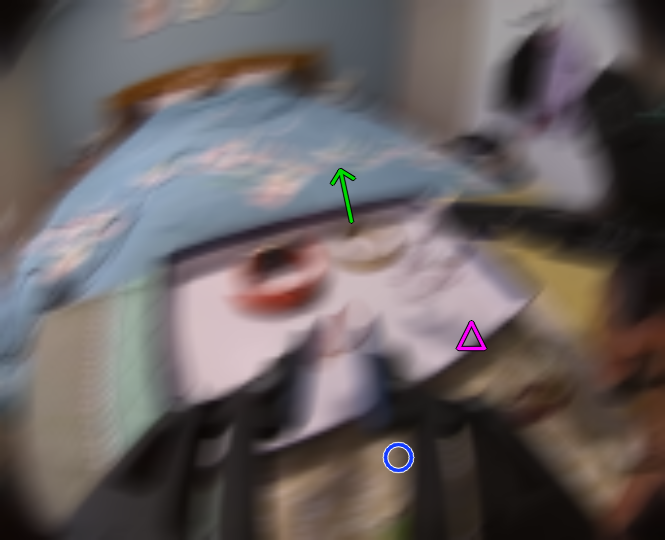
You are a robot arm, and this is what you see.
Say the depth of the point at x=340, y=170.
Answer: 59.0 cm
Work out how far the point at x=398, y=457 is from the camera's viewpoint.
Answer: 12.4 cm
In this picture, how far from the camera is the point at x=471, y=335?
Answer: 18.8 cm
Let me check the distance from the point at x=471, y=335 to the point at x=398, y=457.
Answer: 11.7 cm
